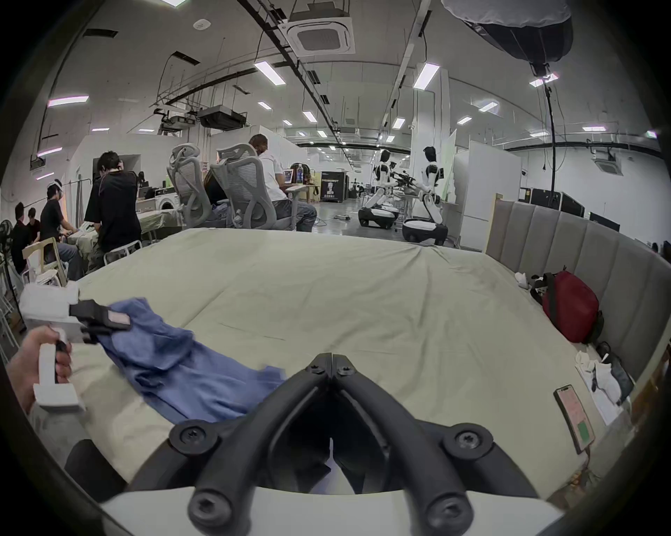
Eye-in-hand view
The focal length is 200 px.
What is the distance between the camera and the point at (293, 390) in mm? A rough figure will do.
Around 72 mm.
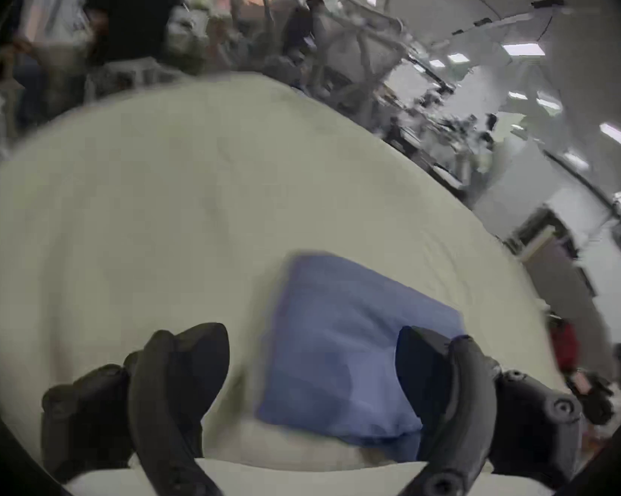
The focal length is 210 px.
What is the distance between the camera and the point at (455, 271) in mm? A rough figure will do.
Around 373 mm.
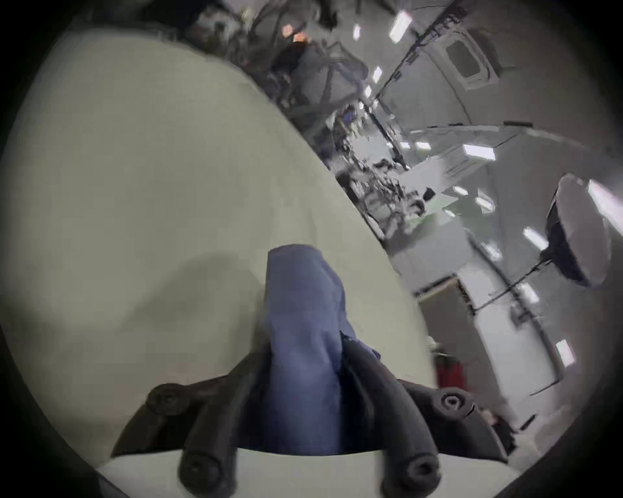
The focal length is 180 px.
What is the distance between the camera and the point at (453, 152) in mm? A rough figure will do.
Around 4215 mm.
